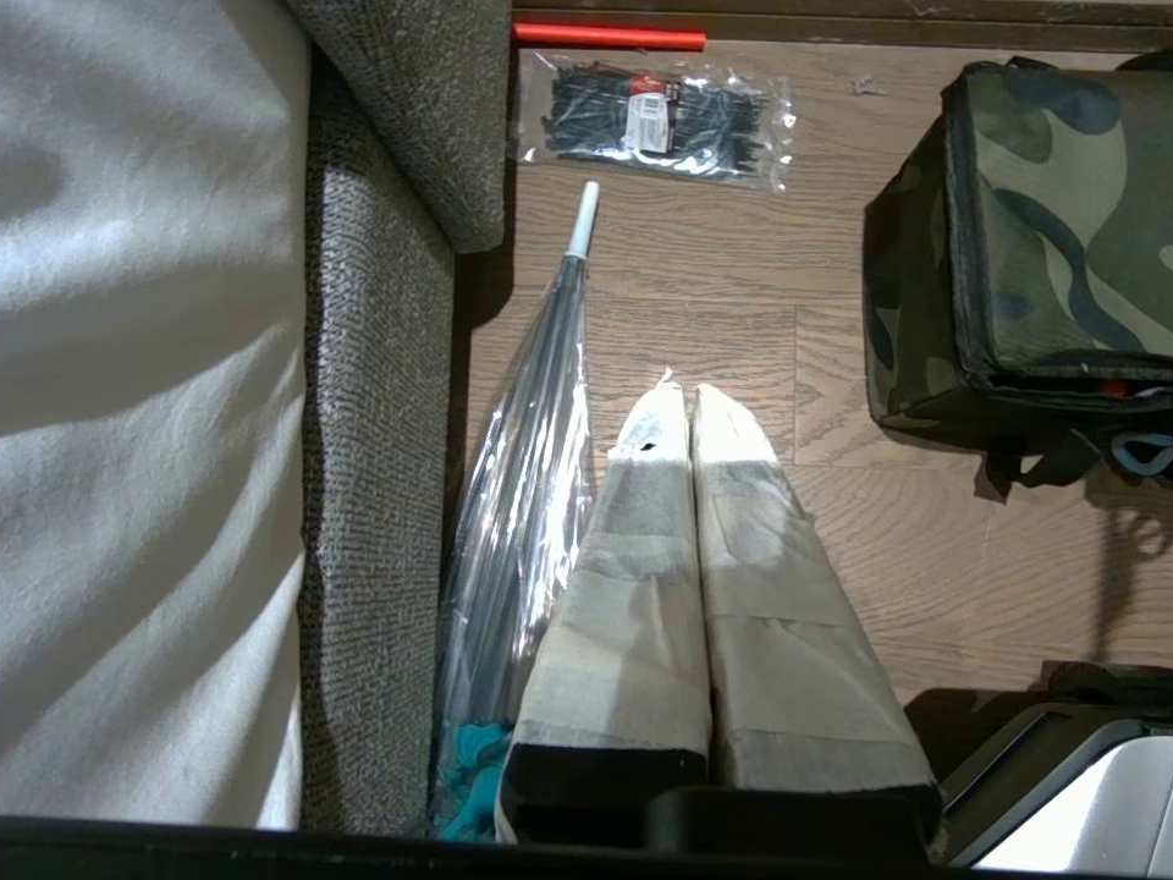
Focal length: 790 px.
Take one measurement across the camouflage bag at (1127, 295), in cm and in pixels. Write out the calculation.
True span: about 28.2 cm
Endpoints: (1127, 64), (1127, 471)
Apparent span = 471 - 64 = 407 px
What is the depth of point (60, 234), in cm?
17.5
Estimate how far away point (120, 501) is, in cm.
19.4
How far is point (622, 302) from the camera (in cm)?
66.2
